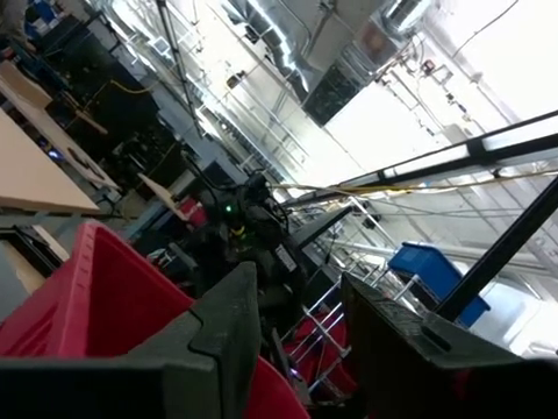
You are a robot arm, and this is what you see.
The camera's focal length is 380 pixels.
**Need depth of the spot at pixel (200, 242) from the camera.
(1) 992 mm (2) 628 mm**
2

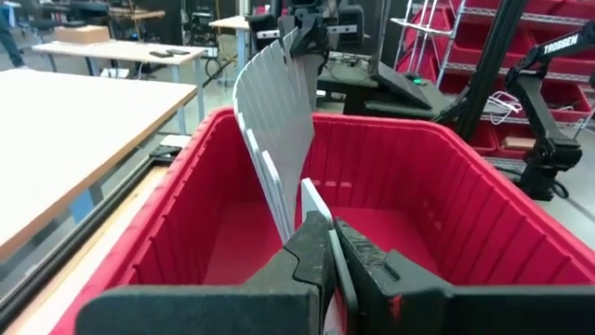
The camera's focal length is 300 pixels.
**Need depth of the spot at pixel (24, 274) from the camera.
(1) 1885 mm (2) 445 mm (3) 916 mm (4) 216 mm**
2

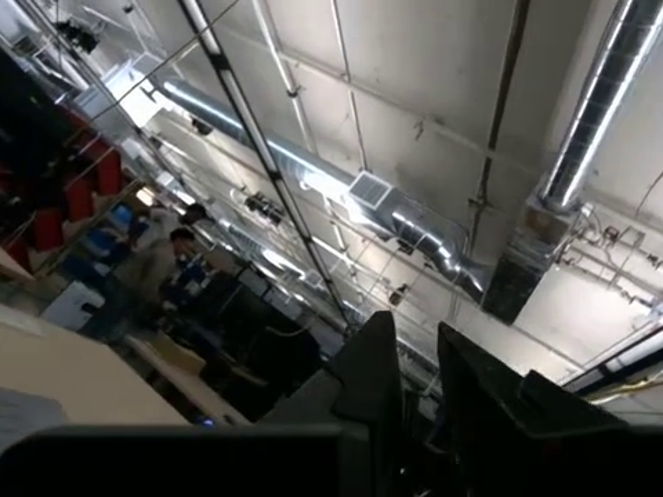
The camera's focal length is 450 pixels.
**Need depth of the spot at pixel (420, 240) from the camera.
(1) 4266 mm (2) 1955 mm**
1

